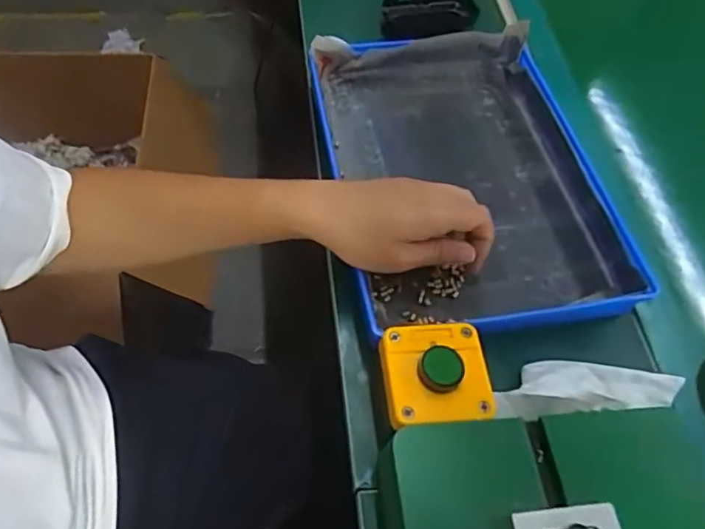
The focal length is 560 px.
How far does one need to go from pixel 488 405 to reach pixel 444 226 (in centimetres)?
12.6

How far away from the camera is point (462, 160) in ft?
1.807

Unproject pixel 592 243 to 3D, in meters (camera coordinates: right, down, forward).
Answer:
(0.212, -0.021, 0.510)

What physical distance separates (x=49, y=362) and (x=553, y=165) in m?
0.530

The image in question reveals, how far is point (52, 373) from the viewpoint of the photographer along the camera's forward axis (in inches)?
20.10

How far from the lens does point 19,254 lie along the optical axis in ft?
1.295

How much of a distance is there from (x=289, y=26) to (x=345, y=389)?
4.817 ft

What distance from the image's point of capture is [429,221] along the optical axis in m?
0.407

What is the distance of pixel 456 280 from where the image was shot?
0.478m

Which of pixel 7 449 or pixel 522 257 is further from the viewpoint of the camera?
pixel 522 257

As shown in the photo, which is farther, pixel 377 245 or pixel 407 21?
pixel 407 21

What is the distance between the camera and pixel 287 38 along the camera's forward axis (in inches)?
66.08

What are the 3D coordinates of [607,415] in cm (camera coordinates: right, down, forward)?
(16.4, 9.6, 38.1)

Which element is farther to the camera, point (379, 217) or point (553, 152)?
point (553, 152)

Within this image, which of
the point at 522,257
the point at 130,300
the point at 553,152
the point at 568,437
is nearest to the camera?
the point at 568,437

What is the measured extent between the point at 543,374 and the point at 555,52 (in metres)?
0.479

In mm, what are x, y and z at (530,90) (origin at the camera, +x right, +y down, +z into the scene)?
(188, -184, 587)

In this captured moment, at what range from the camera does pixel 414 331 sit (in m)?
0.398

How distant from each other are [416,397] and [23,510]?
28.4 centimetres

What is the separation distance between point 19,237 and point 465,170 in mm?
392

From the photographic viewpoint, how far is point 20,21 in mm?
1559

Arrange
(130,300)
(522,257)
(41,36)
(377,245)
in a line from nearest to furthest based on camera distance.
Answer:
(377,245) < (522,257) < (130,300) < (41,36)

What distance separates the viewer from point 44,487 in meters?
0.409
